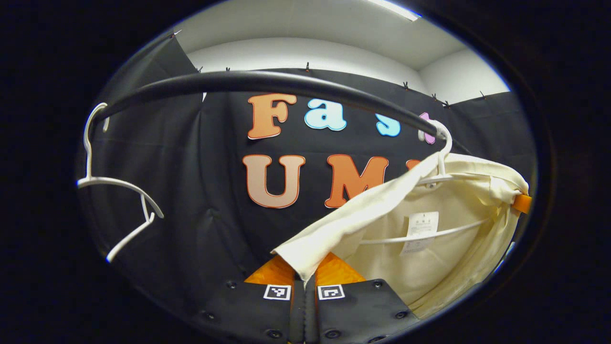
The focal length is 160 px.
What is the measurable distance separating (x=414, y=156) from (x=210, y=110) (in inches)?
50.24

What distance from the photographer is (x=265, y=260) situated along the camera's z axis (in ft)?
2.662

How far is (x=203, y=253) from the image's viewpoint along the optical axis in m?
0.551

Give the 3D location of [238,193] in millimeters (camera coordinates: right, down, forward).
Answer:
(-366, 126, 782)

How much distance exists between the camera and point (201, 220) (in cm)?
62.8

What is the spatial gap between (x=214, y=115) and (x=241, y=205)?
0.628m

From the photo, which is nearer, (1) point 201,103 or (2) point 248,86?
(2) point 248,86

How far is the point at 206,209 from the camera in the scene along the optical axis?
68.8 cm

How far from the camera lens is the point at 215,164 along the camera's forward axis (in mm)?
747

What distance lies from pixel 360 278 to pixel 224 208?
870mm

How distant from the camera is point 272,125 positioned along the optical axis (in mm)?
739

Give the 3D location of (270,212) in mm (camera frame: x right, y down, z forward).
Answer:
(-183, 235, 779)

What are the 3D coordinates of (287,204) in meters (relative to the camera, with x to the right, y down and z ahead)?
(-0.093, 0.178, 0.764)

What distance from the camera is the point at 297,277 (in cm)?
7.7

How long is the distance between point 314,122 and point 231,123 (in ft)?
1.539

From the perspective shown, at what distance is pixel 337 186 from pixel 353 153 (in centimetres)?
20.3

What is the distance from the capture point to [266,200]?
0.767m

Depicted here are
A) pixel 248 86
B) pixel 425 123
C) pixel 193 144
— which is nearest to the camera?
pixel 248 86

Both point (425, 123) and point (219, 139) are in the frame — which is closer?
point (425, 123)

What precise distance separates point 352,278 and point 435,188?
0.606 feet

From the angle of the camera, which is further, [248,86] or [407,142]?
[407,142]

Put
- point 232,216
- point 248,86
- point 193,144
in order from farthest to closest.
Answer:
point 232,216
point 193,144
point 248,86

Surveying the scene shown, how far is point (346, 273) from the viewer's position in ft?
0.265
